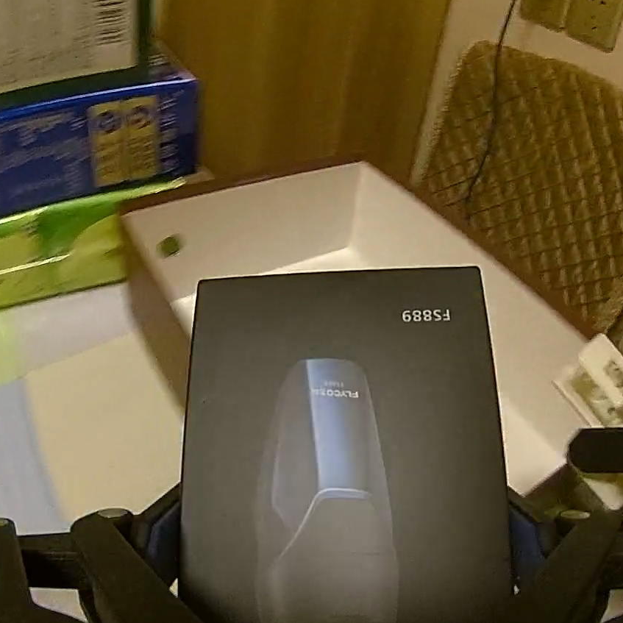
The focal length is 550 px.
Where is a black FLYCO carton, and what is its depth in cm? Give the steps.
Position in the image: (346, 482)
Endpoints: (183, 452), (502, 452)
Size in pixels = 502 - 183 = 319 px
Real size ≈ 7.6 cm
Depth = focal length · real size / size in pixels = 550 · 7.6 / 319 = 13.1 cm
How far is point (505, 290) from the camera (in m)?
0.42
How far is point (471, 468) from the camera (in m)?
0.12
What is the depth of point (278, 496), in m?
0.12
